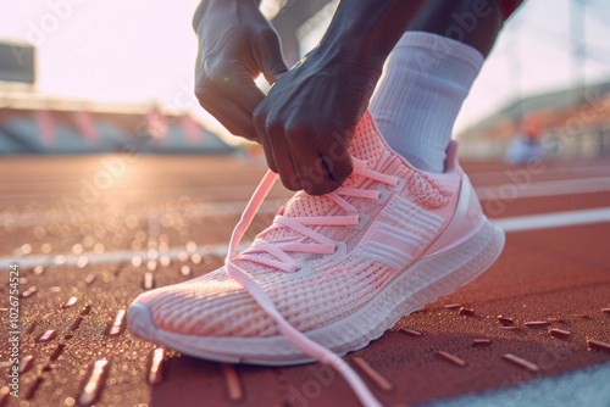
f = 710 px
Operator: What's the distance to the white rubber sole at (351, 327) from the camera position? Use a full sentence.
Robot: The white rubber sole at (351, 327) is at a depth of 47.1 cm.
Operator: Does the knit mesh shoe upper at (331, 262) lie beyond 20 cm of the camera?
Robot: yep
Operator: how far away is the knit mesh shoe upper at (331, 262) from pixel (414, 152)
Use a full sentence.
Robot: distance from pixel (414, 152) to the knit mesh shoe upper at (331, 262) is roughly 13.7 cm
